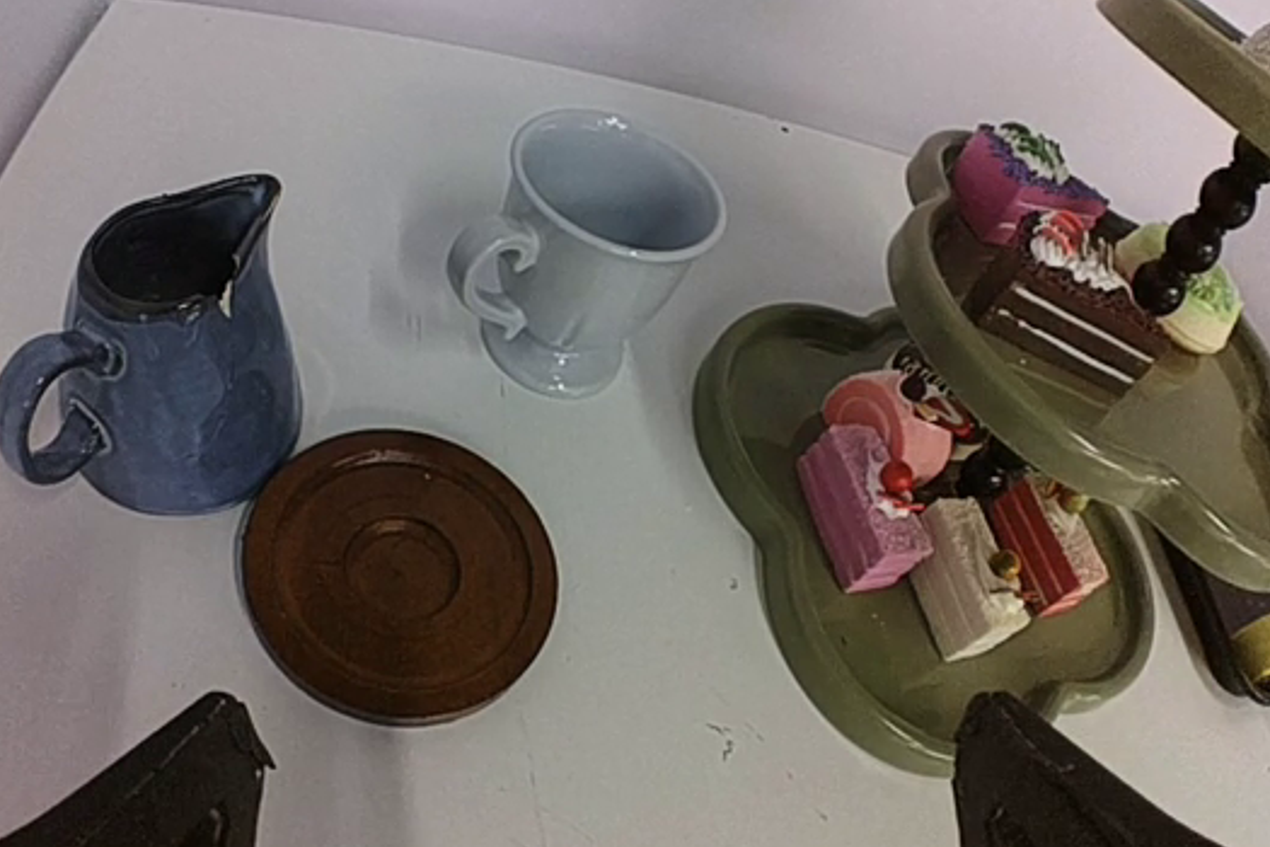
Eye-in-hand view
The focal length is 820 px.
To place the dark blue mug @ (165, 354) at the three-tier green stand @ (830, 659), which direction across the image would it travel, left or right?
Right
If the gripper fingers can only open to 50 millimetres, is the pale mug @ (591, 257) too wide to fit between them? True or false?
True
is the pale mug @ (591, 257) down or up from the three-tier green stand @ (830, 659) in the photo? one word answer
Up
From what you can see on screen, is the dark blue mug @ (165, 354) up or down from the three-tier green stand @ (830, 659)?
Up
